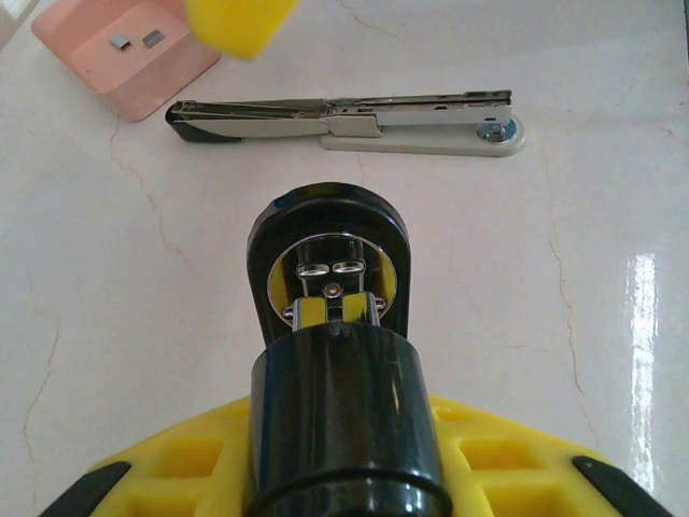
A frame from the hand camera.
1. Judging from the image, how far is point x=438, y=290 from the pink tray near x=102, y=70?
16.5 in.
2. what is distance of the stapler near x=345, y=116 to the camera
12.3 in.
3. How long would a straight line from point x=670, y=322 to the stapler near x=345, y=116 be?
9.6 in.
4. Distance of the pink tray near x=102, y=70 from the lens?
17.4 in.
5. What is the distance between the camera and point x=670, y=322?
9.4 in.
